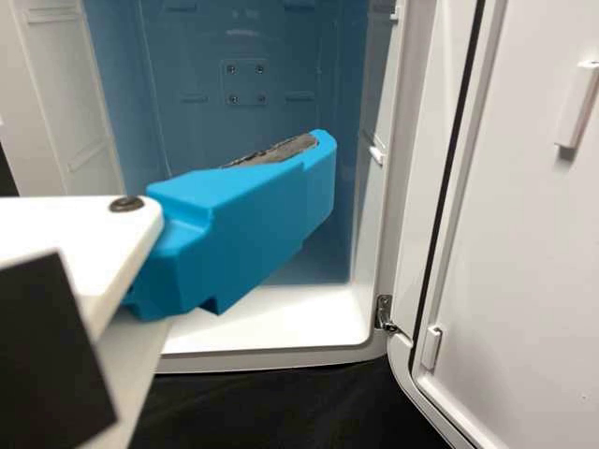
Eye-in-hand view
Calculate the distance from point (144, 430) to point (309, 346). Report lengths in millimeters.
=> Around 140 millimeters
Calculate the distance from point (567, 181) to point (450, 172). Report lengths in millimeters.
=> Around 61 millimeters
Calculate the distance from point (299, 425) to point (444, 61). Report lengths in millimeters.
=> Around 267 millimeters
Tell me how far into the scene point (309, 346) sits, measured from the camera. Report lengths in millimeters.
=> Around 347 millimeters
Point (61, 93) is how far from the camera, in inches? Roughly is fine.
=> Around 10 inches
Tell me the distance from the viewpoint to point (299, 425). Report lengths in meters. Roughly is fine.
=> Around 0.31 meters
